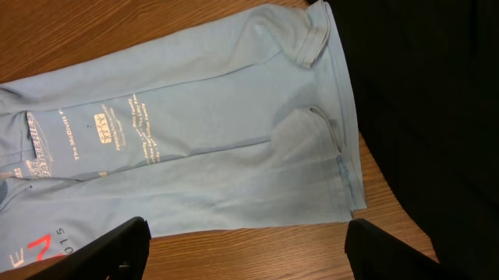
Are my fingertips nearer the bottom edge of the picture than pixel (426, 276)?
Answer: No
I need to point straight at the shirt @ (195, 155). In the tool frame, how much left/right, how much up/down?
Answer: Left 67 mm, down 81 mm
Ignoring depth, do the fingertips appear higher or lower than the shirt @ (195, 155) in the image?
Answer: Lower
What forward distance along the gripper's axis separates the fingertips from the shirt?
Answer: About 210 mm
